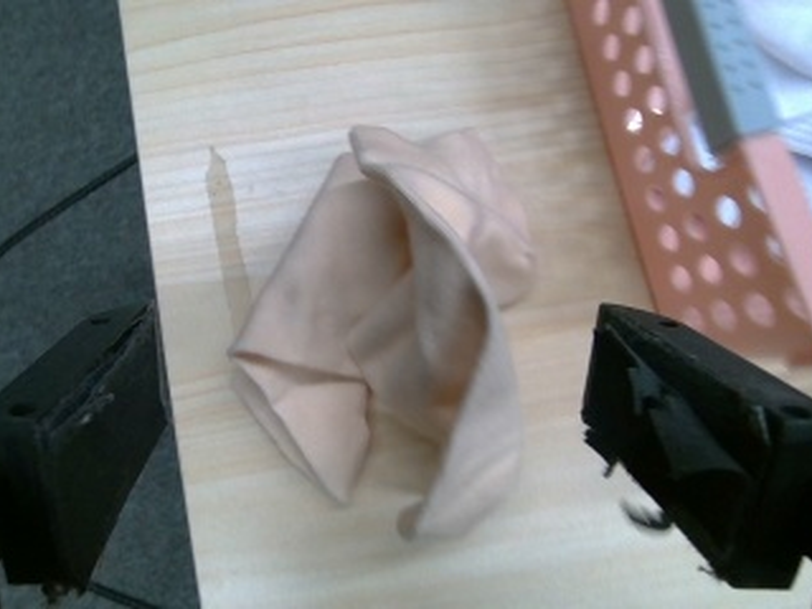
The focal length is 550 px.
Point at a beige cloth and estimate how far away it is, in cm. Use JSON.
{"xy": [397, 333], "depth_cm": 18.3}
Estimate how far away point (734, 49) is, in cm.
13.9
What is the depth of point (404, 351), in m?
0.182
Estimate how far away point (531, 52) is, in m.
0.230
